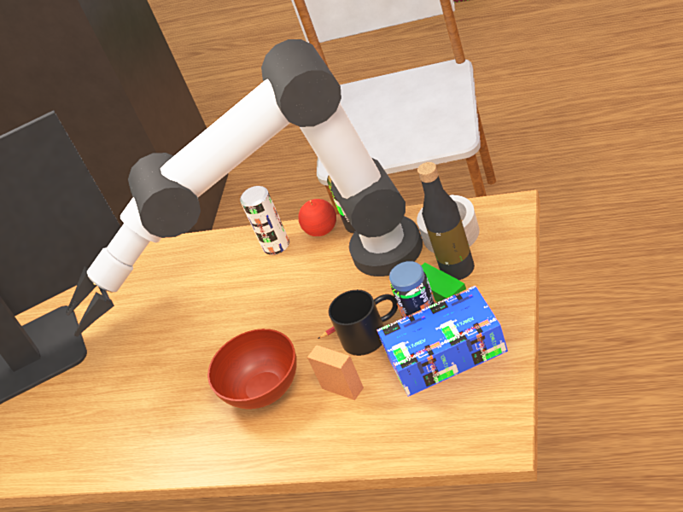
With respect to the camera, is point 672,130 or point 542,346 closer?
point 542,346

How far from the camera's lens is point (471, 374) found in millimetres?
1760

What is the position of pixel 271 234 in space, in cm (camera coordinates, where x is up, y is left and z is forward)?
(4.0, 12.8, 205.6)

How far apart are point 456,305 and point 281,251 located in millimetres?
432

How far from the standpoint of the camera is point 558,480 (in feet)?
8.68

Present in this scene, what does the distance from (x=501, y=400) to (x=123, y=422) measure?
64.6 cm

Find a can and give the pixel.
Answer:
(265, 220)

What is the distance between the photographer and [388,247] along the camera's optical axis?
1.96m

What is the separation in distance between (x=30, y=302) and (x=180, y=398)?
346 millimetres

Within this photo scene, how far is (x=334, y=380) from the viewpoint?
1778 mm

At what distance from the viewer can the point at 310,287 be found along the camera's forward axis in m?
2.01

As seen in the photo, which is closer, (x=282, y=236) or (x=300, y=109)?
(x=300, y=109)

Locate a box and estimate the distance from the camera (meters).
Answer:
[442, 340], 1.738 meters

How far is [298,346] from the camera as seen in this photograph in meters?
1.91

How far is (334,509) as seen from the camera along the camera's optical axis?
276.8 centimetres

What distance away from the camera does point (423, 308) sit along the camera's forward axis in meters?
1.80

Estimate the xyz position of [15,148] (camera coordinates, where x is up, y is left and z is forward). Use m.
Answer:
(0.175, 0.533, 1.833)

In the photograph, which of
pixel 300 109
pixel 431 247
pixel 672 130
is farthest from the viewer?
pixel 672 130

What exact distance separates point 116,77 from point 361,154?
152.5cm
